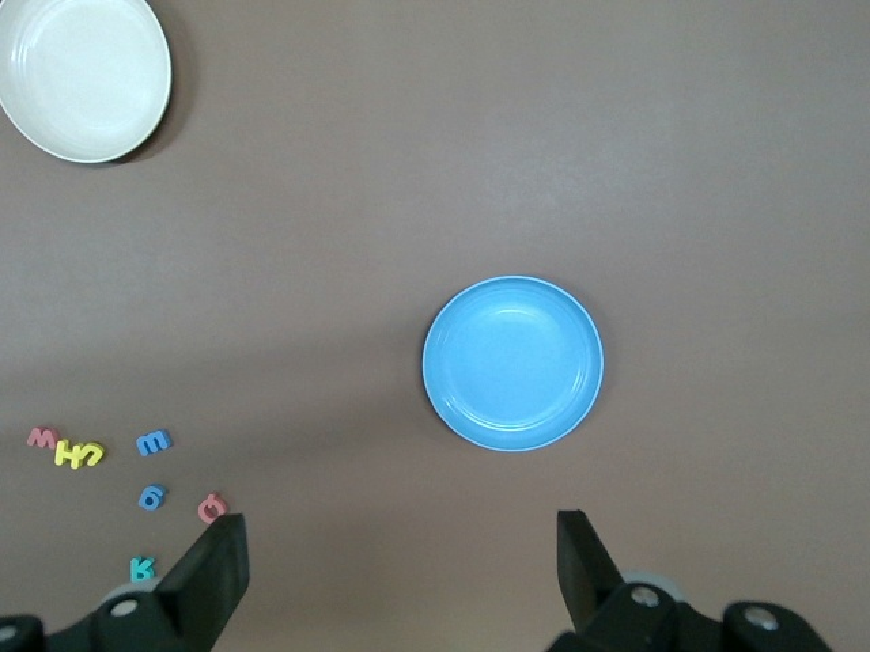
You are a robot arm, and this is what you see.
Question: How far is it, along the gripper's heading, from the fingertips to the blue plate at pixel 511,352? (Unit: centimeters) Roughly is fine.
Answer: 43 cm

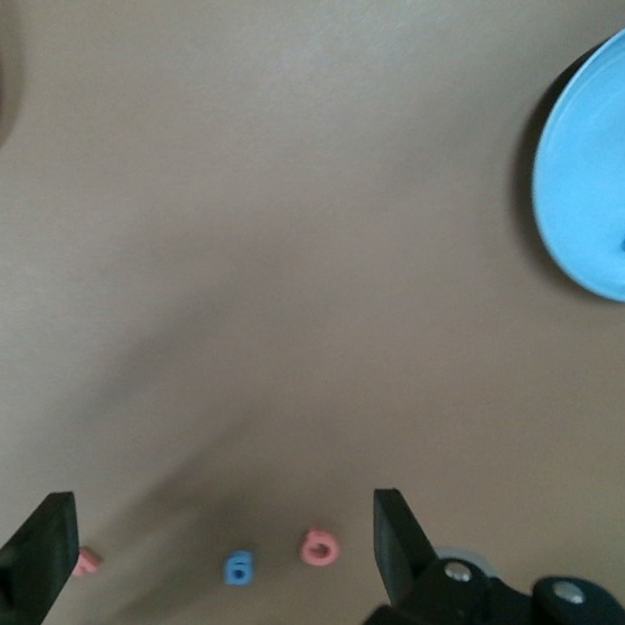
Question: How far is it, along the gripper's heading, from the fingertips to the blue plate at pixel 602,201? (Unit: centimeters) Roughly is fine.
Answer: 21 cm

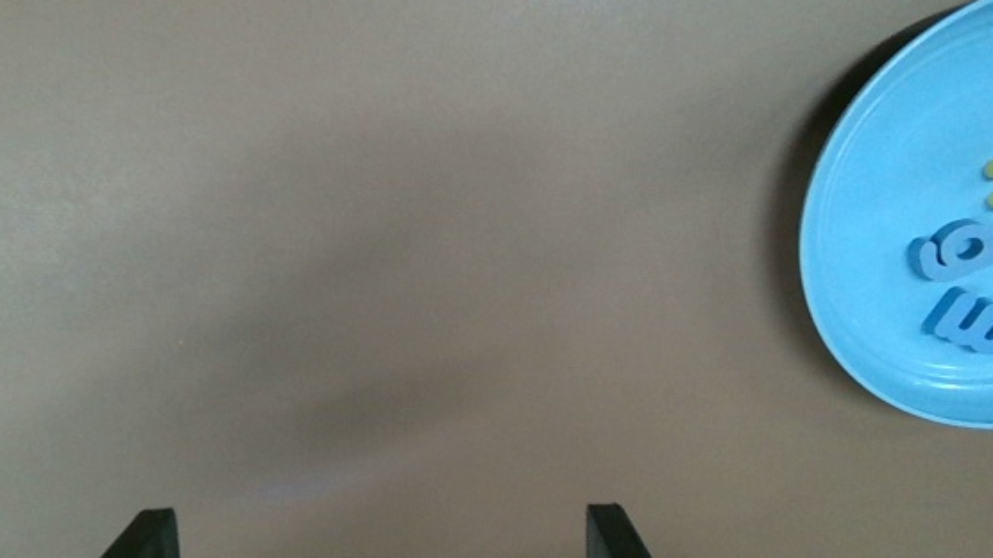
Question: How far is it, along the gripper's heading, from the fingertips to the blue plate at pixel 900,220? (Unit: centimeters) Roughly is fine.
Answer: 16 cm

